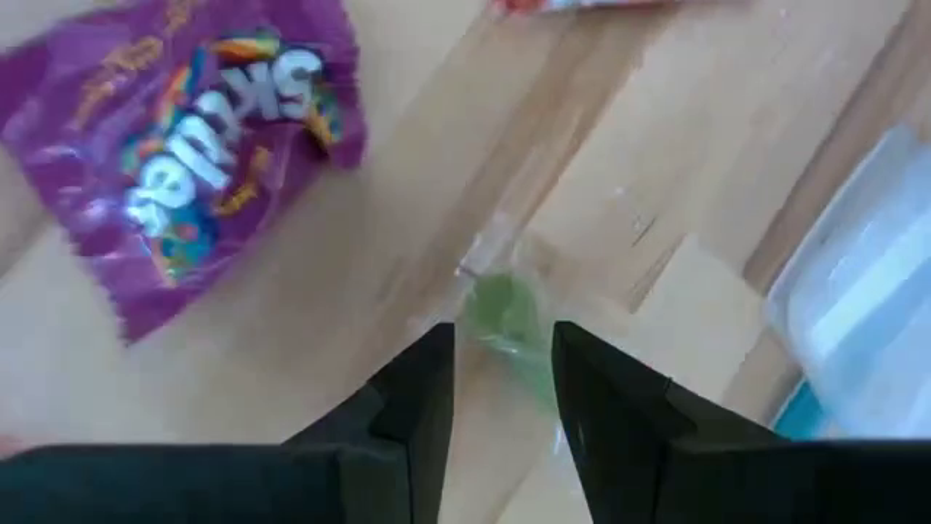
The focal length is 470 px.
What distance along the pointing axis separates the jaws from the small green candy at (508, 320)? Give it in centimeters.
1.8 centimeters
